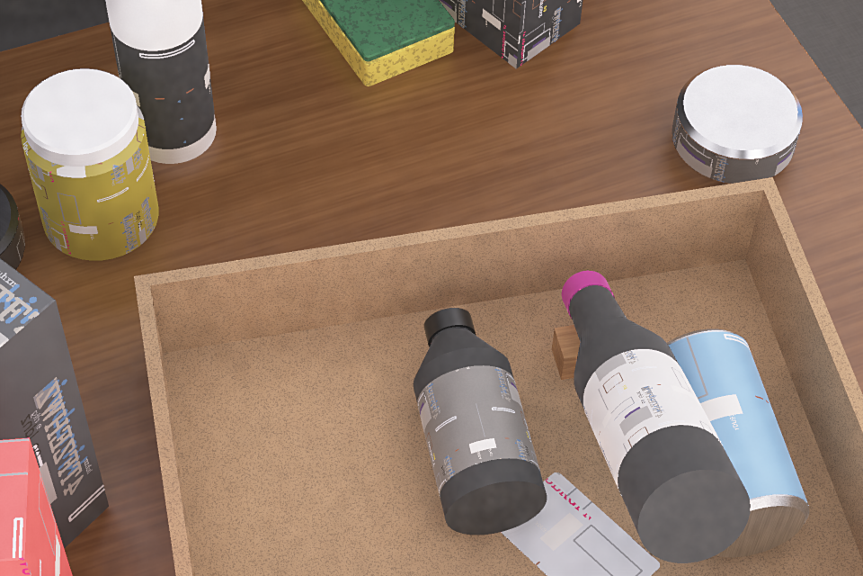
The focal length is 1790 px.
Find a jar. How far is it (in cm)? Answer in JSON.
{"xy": [89, 164], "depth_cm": 108.8}
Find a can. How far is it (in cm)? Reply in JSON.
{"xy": [736, 123], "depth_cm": 120.1}
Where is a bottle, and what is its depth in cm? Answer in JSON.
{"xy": [653, 431], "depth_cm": 93.9}
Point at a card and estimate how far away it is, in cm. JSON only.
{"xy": [578, 537], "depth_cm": 105.1}
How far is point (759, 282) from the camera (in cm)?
115.4
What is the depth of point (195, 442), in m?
1.085
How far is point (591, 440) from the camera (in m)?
1.091
